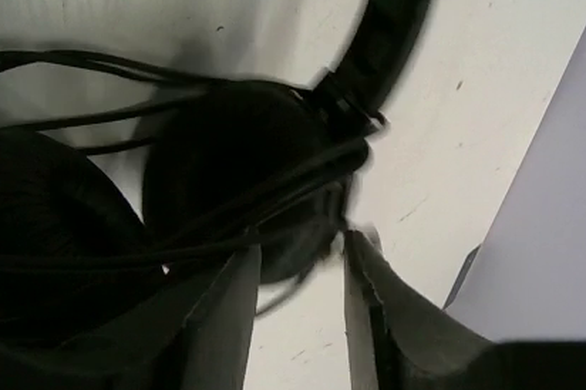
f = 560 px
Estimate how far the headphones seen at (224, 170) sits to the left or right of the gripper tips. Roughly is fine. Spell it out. left twenty-five millimetres
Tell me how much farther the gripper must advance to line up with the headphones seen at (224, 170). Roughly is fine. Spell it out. thirty millimetres
